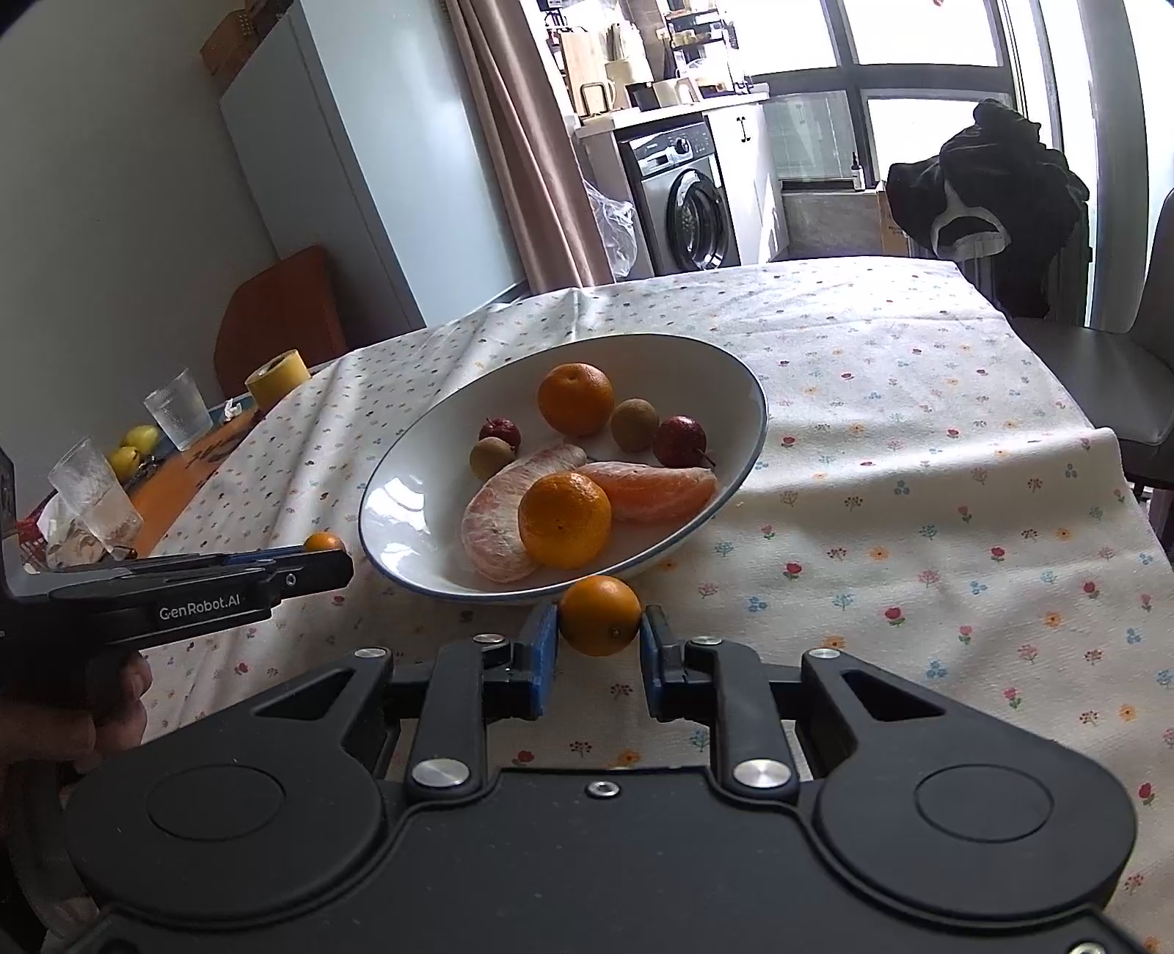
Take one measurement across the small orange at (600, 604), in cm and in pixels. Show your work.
Actual span ≈ 2.0 cm
Endpoints: (600, 575), (600, 657)
Span in the image = 657 - 575 = 82 px
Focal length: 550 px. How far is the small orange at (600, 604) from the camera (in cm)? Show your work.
Distance from the camera = focal length × actual span / span in the image = 550 × 2.0 / 82 = 13.4 cm
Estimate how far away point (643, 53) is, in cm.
211.1
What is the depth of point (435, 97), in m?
0.95
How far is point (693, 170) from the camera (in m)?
1.72
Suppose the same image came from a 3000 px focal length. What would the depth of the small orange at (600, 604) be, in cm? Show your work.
Distance from the camera = focal length × actual span / span in the image = 3000 × 2.0 / 82 = 73.2 cm
